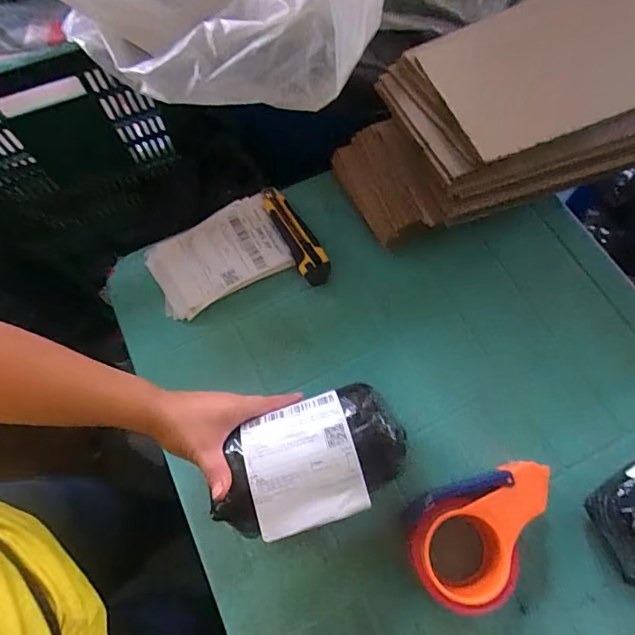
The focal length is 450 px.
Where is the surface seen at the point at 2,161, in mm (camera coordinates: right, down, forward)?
(-416, -206, 588)

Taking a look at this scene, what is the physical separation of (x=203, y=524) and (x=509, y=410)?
367 mm

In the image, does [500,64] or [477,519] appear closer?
[477,519]

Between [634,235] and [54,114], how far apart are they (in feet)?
3.113

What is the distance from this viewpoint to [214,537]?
1.536ft

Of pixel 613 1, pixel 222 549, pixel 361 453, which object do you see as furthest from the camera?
pixel 613 1

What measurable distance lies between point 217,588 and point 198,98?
0.493 meters

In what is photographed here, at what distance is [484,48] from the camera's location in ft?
1.727

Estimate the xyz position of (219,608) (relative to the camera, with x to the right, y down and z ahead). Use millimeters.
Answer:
(-98, 290, 443)

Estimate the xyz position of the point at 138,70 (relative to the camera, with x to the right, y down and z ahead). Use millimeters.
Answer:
(-178, -245, 441)

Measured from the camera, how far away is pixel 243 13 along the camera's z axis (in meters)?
0.417

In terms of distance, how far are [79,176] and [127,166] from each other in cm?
6.8

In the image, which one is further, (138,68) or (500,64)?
(500,64)

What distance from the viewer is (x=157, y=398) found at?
416mm

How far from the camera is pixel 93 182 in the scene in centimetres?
67.4

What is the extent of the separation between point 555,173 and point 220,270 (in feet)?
1.346

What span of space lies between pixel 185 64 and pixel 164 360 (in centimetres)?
32.3

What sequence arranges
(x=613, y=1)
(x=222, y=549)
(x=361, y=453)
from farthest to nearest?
1. (x=613, y=1)
2. (x=222, y=549)
3. (x=361, y=453)

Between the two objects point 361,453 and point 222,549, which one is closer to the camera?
point 361,453

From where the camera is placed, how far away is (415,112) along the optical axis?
48.6 centimetres

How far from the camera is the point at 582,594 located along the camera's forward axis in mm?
453

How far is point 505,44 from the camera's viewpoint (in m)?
0.530

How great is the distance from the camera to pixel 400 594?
1.478 feet
